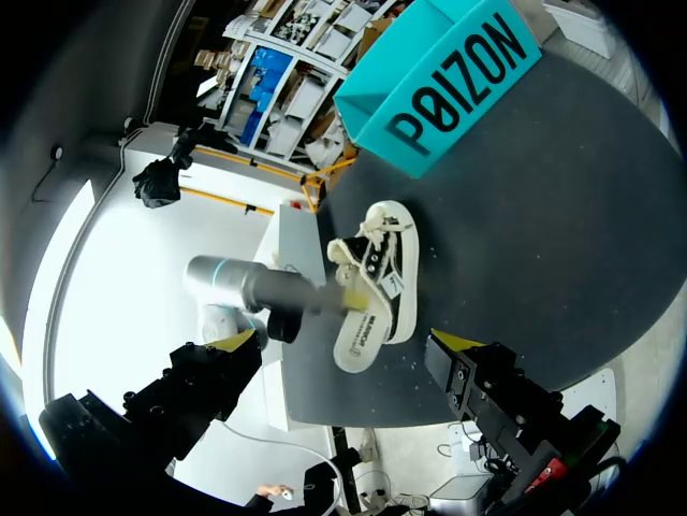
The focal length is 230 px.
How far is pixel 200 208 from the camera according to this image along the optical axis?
6.289ft

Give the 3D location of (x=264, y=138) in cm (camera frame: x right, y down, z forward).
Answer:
(-92.5, -137.0, 230.8)

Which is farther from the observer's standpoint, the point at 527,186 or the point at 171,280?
the point at 171,280

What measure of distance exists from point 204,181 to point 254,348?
8.354 ft

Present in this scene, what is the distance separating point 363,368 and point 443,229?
24.6 cm

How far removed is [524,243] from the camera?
219 mm

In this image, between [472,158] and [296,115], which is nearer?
[472,158]

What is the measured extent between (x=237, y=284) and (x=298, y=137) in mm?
2191

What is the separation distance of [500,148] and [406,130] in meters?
0.156

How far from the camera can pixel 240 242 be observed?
1998 mm

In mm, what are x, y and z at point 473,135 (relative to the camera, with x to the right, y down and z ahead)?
(225, -204, 304)

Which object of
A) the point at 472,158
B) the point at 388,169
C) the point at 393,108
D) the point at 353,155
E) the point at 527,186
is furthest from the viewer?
the point at 353,155

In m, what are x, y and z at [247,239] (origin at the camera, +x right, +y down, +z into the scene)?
(-0.926, -0.149, 2.057)

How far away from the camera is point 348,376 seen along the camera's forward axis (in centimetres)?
45.9

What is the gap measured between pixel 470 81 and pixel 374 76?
0.299m

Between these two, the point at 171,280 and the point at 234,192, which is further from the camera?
the point at 234,192

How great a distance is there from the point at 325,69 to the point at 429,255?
2.054 metres

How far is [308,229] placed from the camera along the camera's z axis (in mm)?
732

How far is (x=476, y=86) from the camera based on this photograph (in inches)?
9.41

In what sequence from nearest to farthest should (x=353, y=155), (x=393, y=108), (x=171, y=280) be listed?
(x=393, y=108)
(x=171, y=280)
(x=353, y=155)

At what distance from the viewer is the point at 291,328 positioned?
34.8 centimetres

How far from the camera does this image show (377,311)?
0.336m

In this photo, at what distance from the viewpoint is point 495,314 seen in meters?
0.237
